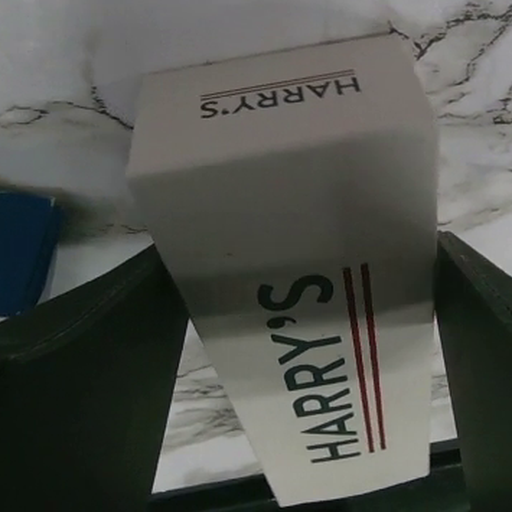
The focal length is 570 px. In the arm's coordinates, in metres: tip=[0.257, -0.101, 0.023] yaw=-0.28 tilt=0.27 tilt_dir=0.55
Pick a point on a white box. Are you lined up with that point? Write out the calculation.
White box: at (283, 166)
Going straight down, the gripper lands at: (312, 243)
Error right in the picture ≈ -0.008 m
Error up in the picture ≈ 0.045 m
Picture right, in the arm's axes = (cos(yaw), sin(yaw)) = (cos(-0.28), sin(-0.28)) = (0.961, -0.276)
Picture up, in the arm's axes = (-sin(yaw), cos(yaw)) = (0.276, 0.961)
Move = error right × picture right + error up × picture up = -0.008 × (0.961, -0.276) + 0.045 × (0.276, 0.961) = (0.005, 0.045) m
Goal = tip + move = (0.257, -0.101) + (0.005, 0.045) = (0.262, -0.056) m
Length of the move = √(0.005² + 0.045²) = 0.045 m
Lined up (within 0.02 m)? 0.045 ≥ 0.02, so no
